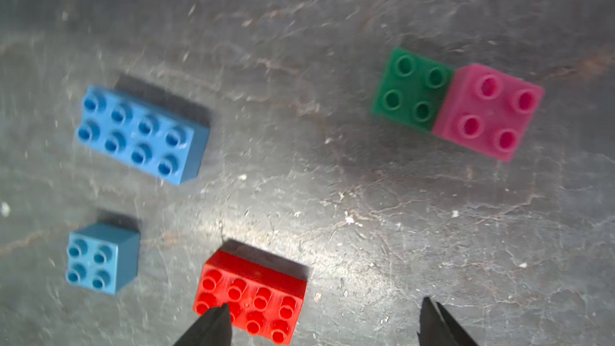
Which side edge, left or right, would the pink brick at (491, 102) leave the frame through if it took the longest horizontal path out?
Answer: Left
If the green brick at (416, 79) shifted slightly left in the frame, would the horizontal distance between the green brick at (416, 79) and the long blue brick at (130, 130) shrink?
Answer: Yes
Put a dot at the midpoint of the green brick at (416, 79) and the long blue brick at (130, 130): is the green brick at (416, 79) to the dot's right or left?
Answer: Right
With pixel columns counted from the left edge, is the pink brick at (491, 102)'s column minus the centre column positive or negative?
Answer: Positive
